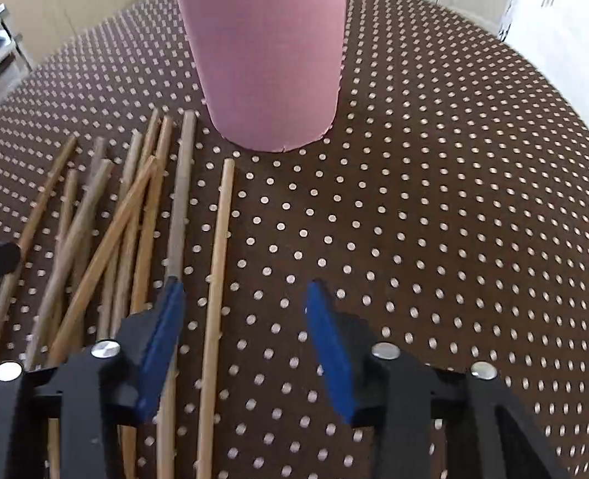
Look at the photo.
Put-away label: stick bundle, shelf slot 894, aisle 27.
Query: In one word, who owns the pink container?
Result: Unknown
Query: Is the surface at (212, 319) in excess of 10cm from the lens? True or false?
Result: true
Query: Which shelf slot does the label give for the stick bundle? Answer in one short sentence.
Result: The label gives shelf slot 894.
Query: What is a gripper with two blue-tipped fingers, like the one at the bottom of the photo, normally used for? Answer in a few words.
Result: Picking up and holding objects
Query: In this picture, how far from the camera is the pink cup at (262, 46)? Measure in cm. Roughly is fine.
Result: 12
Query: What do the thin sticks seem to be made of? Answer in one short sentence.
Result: They seem to be made of wood.
